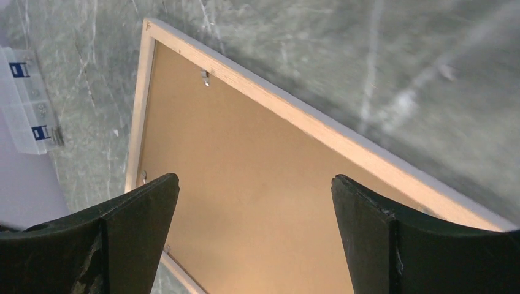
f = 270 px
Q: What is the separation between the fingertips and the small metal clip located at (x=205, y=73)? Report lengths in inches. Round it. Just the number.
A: 7
